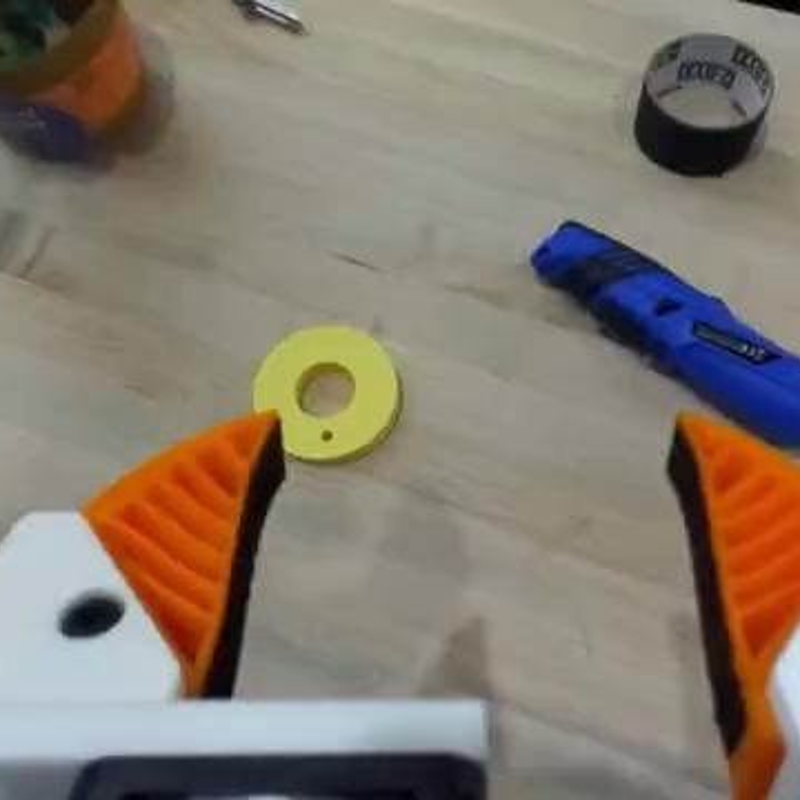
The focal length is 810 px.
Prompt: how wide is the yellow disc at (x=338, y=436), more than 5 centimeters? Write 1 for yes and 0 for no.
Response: 1

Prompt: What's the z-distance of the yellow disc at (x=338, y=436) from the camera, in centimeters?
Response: 48.8 centimeters

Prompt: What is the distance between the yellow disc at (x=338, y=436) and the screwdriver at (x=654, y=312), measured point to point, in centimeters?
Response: 20.3 centimeters

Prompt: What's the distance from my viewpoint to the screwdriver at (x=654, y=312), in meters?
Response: 0.486 meters

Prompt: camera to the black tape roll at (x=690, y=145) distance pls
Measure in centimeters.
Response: 54.5 centimeters

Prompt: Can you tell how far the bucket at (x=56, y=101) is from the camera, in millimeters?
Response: 543 millimeters

